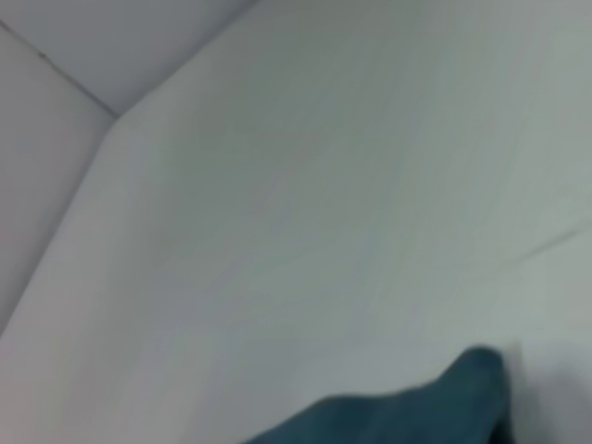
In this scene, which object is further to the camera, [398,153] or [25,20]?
[25,20]

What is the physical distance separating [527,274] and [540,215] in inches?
1.34

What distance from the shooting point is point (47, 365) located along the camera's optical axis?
871 mm

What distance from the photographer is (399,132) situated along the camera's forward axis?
60.2 centimetres

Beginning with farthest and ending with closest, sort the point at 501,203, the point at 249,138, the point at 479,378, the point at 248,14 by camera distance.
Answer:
1. the point at 248,14
2. the point at 249,138
3. the point at 501,203
4. the point at 479,378

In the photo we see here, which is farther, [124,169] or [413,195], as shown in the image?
[124,169]

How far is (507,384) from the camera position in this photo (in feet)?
1.245

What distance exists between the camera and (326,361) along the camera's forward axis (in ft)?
1.650

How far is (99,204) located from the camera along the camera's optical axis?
1086 millimetres

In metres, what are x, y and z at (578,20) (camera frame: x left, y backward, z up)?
(-0.157, -0.513, 0.112)

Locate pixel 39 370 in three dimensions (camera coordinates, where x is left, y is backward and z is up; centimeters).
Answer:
(23.3, -88.1, -13.6)

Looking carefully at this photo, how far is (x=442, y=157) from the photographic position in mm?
539

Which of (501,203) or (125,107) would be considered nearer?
(501,203)

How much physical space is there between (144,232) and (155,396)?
270 millimetres

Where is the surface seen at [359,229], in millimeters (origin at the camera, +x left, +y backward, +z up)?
(-38, -565, -5)

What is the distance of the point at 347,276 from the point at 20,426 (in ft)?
1.347

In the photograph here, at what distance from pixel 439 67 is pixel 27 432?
46.3 cm

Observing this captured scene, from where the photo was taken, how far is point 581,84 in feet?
1.549

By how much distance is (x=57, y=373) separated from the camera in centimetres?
83.5

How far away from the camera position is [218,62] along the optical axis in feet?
3.512

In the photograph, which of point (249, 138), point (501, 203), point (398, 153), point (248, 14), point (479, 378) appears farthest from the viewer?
point (248, 14)

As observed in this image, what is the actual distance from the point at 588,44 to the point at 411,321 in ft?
0.577

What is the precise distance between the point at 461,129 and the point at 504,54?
5.6 centimetres
